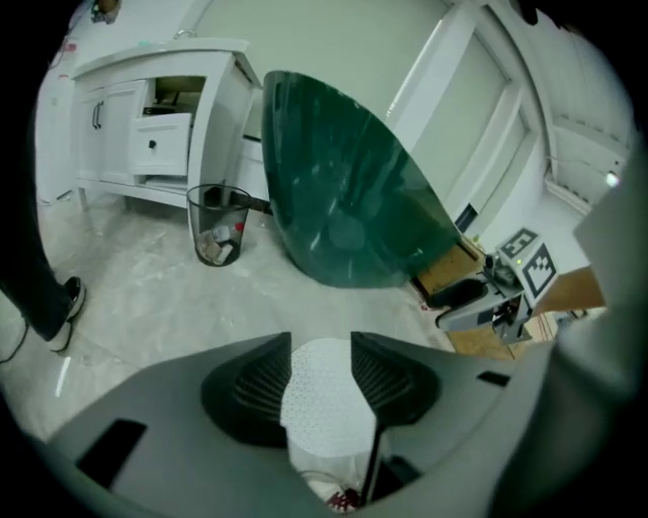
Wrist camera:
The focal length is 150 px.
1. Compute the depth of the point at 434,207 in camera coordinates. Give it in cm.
Approx. 43.6 cm.
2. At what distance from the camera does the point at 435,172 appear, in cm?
Approx. 116.0 cm.
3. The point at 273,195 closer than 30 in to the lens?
Yes.
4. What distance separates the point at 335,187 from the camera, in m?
Approx. 0.364 m.
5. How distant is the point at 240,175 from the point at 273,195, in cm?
Approx. 63.0 cm.
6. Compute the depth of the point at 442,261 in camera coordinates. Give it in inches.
Approx. 37.1 in.
